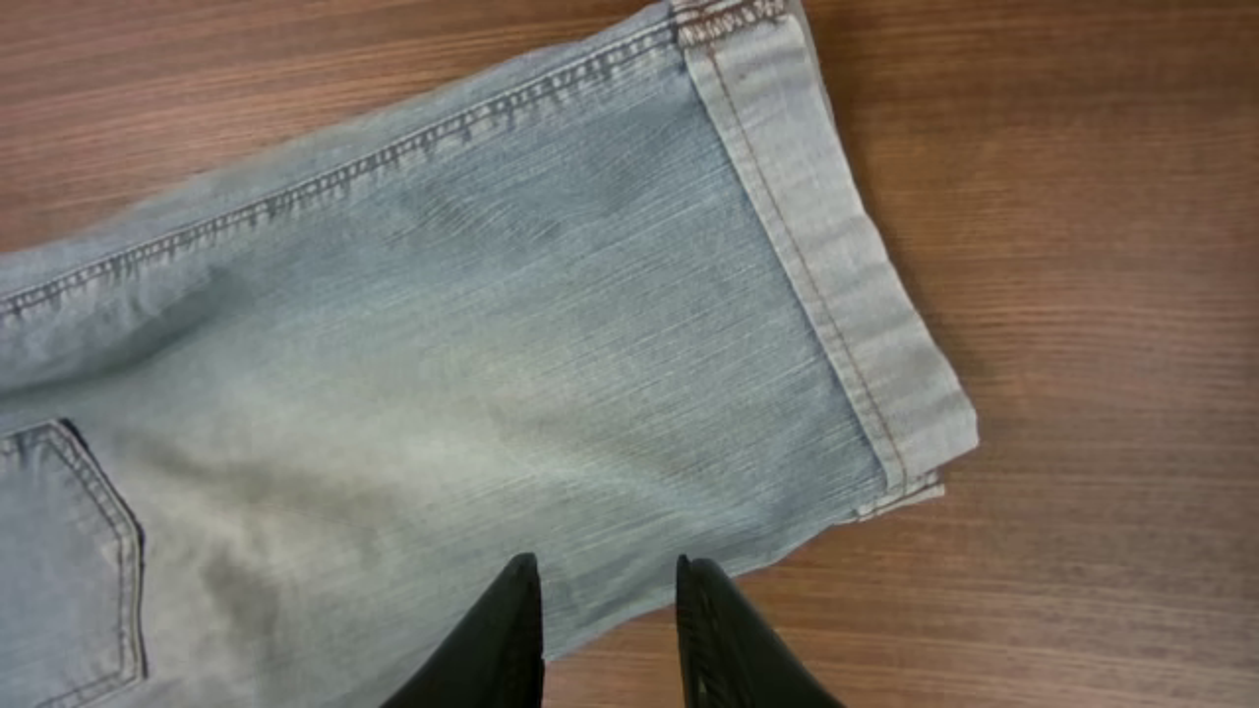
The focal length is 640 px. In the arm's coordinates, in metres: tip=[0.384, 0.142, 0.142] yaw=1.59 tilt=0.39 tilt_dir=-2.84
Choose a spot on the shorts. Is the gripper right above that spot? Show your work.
Shorts: at (514, 325)
Going straight down, the gripper lands at: (669, 420)
Offset right in the picture: about -0.061 m
Offset up in the picture: about 0.036 m
Picture right, in the arm's axes = (cos(yaw), sin(yaw)) = (cos(1.59), sin(1.59)) = (-0.019, 1.000)
Picture up, in the arm's axes = (-sin(yaw), cos(yaw)) = (-1.000, -0.019)
Move = offset right * picture right + offset up * picture up = -0.061 * (-0.019, 1.000) + 0.036 * (-1.000, -0.019) = (-0.035, -0.062) m
Target = tip + move = (0.384, 0.142) + (-0.035, -0.062) = (0.349, 0.080) m
Length of the move = sqrt((-0.035)^2 + (-0.062)^2) = 0.071 m
Lined up (within 0.02 m)? 0.071 >= 0.02, so no
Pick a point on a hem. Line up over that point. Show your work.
Hem: at (754, 67)
Going straight down, the gripper lands at: (669, 420)
Offset right in the picture: about 0.029 m
Offset up in the picture: about 0.128 m
Picture right, in the arm's axes = (cos(yaw), sin(yaw)) = (cos(1.59), sin(1.59)) = (-0.019, 1.000)
Picture up, in the arm's axes = (-sin(yaw), cos(yaw)) = (-1.000, -0.019)
Move = offset right * picture right + offset up * picture up = 0.029 * (-0.019, 1.000) + 0.128 * (-1.000, -0.019) = (-0.129, 0.027) m
Target = tip + move = (0.384, 0.142) + (-0.129, 0.027) = (0.255, 0.169) m
Length of the move = sqrt((-0.129)^2 + 0.027^2) = 0.132 m
Lined up already (within 0.02 m)? 0.132 >= 0.02, so no
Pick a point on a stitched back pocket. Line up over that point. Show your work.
Stitched back pocket: at (71, 655)
Going straight down, the gripper lands at: (669, 420)
Offset right in the picture: about -0.270 m
Offset up in the picture: about -0.116 m
Picture right, in the arm's axes = (cos(yaw), sin(yaw)) = (cos(1.59), sin(1.59)) = (-0.019, 1.000)
Picture up, in the arm's axes = (-sin(yaw), cos(yaw)) = (-1.000, -0.019)
Move = offset right * picture right + offset up * picture up = -0.270 * (-0.019, 1.000) + (-0.116) * (-1.000, -0.019) = (0.121, -0.268) m
Target = tip + move = (0.384, 0.142) + (0.121, -0.268) = (0.505, -0.126) m
Length of the move = sqrt(0.121^2 + (-0.268)^2) = 0.294 m
Lined up already (within 0.02 m)? 0.294 >= 0.02, so no
